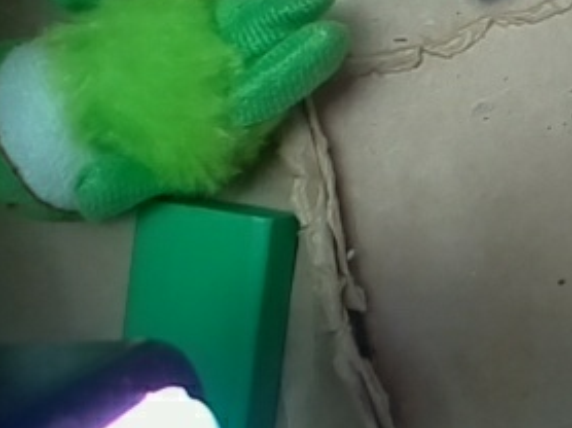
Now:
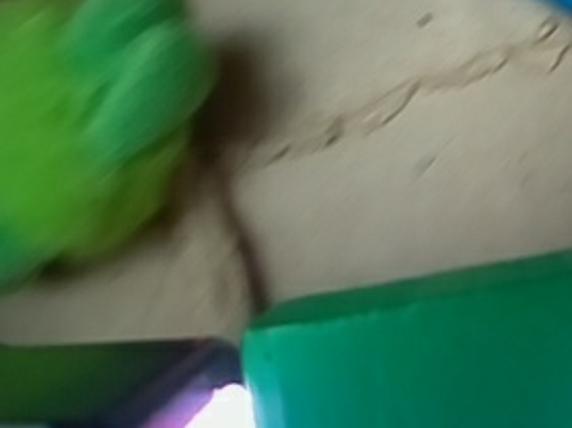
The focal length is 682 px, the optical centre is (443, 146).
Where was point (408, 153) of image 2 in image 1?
[480, 77]
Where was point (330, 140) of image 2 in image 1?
[413, 63]
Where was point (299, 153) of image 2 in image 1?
[383, 70]
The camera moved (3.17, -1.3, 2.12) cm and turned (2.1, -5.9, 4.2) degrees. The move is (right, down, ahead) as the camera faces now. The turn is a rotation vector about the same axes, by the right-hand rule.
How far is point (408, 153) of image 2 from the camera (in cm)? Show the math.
In image 1: (480, 77)
Lens distortion: small
Without the rotation = (480, 77) rotated by (-2.1, 5.9, -4.2) degrees = (546, 96)
Parallax in x = 546 - 408 = 138 px
Pixels from centre = 546 - 443 = 103 px
Depth = (focal length * move right - pixels from centre * move ahead) / parallax = (682 * 3.17 - 103 * 2.12) / 138 = (2161.94 - 218.36) / 138 = 1943.58 / 138 = 14.1 cm
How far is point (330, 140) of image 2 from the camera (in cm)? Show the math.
In image 1: (413, 63)
Lens distortion: small
Without the rotation = (413, 63) rotated by (-2.1, 5.9, -4.2) degrees = (478, 88)
Parallax in x = 478 - 330 = 148 px
Pixels from centre = 478 - 443 = 35 px
Depth = (focal length * move right - pixels from centre * move ahead) / parallax = (682 * 3.17 - 35 * 2.12) / 148 = (2161.94 - 74.2) / 148 = 2087.74 / 148 = 14.1 cm
